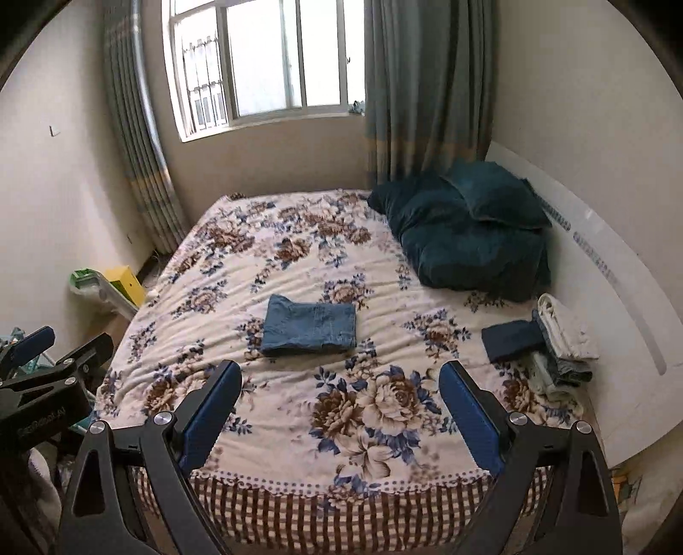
The distance from the camera to the surface at (324, 457) is 61.4 cm.
The distance separating the surface at (439, 365) and the surface at (324, 457) is roughly 46.2 cm.
Between the surface at (349, 240) and the surface at (307, 484), the one that lies farther from the camera is the surface at (349, 240).
The camera is separated from the surface at (439, 365) by 80.6 cm.
